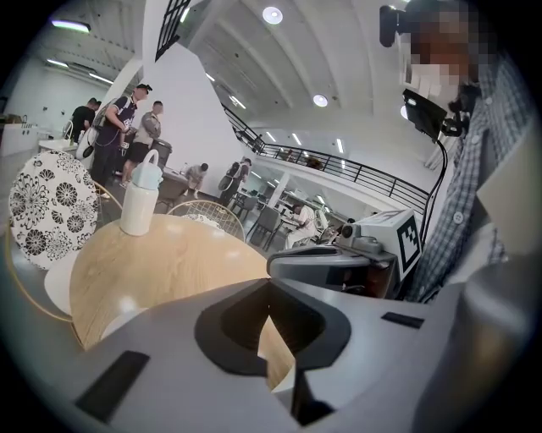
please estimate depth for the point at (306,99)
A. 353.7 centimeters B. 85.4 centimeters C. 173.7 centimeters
A.
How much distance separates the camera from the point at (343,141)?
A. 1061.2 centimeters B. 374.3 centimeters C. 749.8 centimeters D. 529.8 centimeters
B.
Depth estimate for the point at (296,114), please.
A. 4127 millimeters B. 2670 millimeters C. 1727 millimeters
A.
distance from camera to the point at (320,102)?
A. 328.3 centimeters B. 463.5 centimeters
A.
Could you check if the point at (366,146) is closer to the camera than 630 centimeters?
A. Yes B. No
A.
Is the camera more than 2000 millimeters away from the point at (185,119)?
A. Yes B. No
A.
